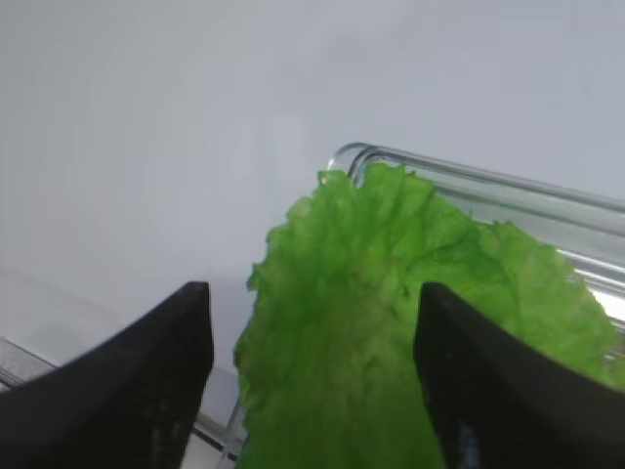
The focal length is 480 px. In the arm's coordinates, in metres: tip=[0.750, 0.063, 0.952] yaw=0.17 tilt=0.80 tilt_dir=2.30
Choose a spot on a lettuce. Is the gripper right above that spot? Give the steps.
Lettuce: at (330, 390)
Where the gripper would land: (372, 325)
Offset right in the image ≈ -0.011 m
Offset up in the image ≈ -0.020 m
Image right, in the arm's axes = (cos(yaw), sin(yaw)) = (cos(0.17), sin(0.17)) = (0.986, 0.169)
Image up, in the arm's axes = (-sin(yaw), cos(yaw)) = (-0.169, 0.986)
Move = offset right · image right + offset up · image up = -0.011 · (0.986, 0.169) + (-0.020) · (-0.169, 0.986) = (-0.007, -0.022) m
Target = tip + move = (0.750, 0.063) + (-0.007, -0.022) = (0.743, 0.041) m
Length of the move = √((-0.007)² + (-0.022)²) = 0.023 m
Lined up (within 0.02 m)? 0.023 ≥ 0.02, so no
